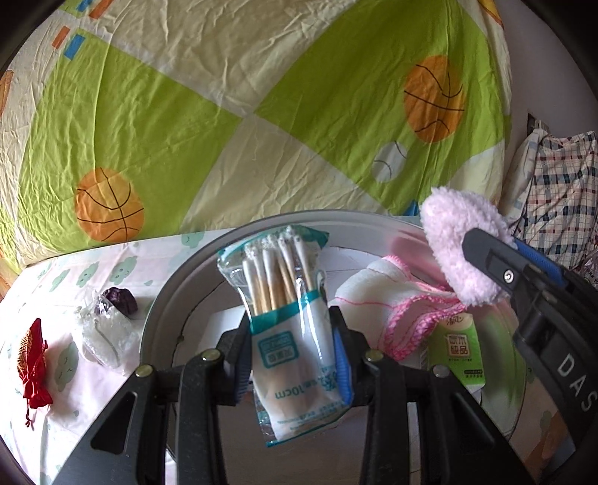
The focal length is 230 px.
measured depth of the surface at x=317, y=93: 24.7 centimeters
front-most of the surface at x=416, y=216, the round metal tray located at x=164, y=298: the round metal tray located at x=164, y=298
greater camera distance (the surface at x=447, y=374, the green tissue pack located at x=455, y=347): the green tissue pack located at x=455, y=347
